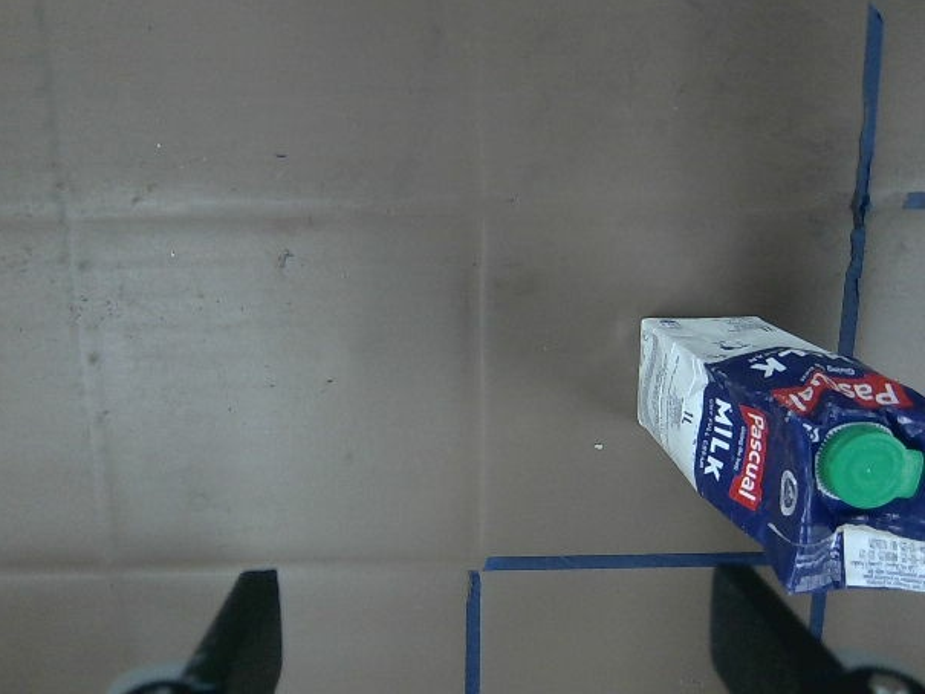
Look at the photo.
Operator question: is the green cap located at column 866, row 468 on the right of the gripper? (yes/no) Yes
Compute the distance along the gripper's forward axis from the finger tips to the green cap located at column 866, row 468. 10.5 centimeters ahead.
